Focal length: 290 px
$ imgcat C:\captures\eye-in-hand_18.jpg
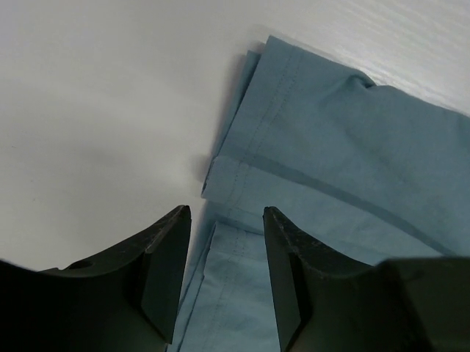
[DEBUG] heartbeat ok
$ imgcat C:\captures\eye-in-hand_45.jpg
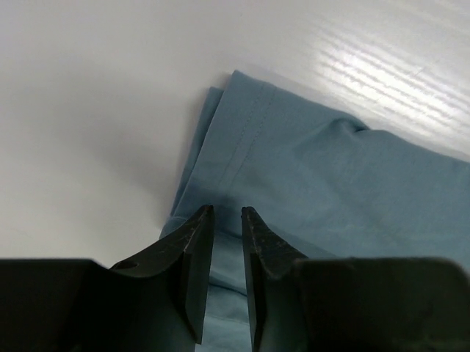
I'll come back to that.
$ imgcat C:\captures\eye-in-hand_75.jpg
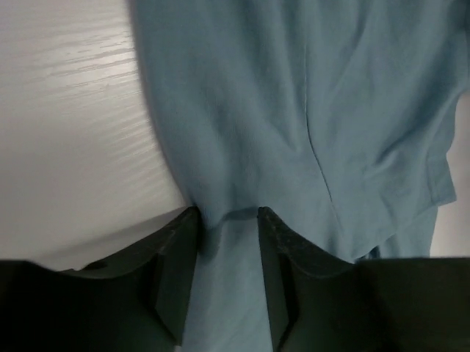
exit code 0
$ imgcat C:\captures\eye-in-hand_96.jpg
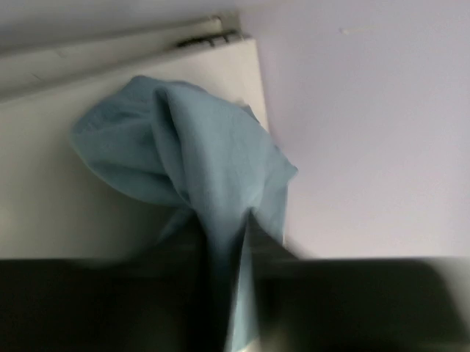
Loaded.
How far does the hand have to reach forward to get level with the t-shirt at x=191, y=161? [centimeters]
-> 0.6 centimetres
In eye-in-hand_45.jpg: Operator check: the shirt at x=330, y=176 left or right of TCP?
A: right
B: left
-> A
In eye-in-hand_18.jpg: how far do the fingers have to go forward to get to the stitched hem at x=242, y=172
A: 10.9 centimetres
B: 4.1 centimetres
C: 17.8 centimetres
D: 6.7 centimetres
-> B
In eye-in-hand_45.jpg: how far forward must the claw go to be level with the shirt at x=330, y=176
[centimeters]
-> 1.9 centimetres
